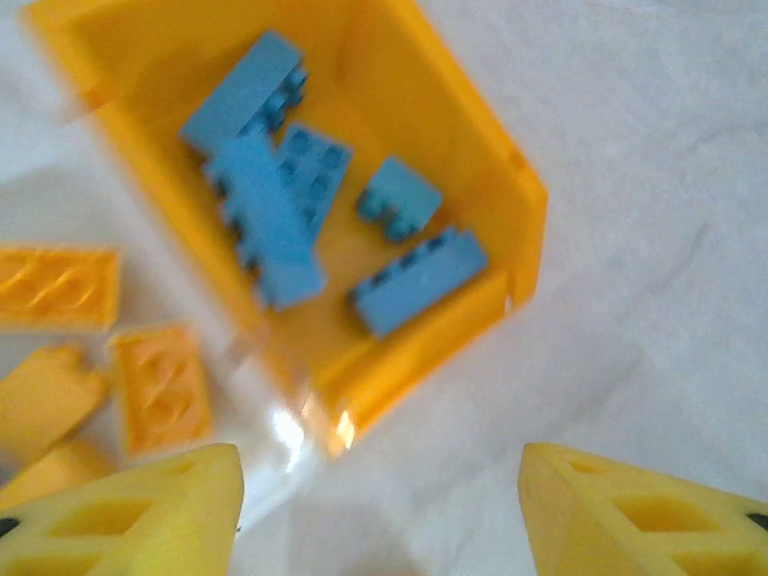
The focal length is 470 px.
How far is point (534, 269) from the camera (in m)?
0.205
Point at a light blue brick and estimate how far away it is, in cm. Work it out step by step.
Location: (262, 87)
Endpoints: (224, 80), (279, 127)
Size in the image = √((279 - 224)² + (127 - 80)²) = 72 px
Real size ≈ 3.1 cm
Distance from the camera = focal length × real size / size in the image = 470 × 3.1 / 72 = 20.2 cm
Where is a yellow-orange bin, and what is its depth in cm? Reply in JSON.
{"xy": [388, 93], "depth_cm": 20.3}
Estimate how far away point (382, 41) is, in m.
0.186
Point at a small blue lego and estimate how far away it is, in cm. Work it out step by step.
Location: (417, 281)
Endpoints: (362, 317), (476, 242)
Size in the image = √((476 - 362)² + (317 - 242)²) = 136 px
Real size ≈ 6.2 cm
Distance from the camera = focal length × real size / size in the image = 470 × 6.2 / 136 = 21.4 cm
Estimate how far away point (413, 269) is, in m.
0.206
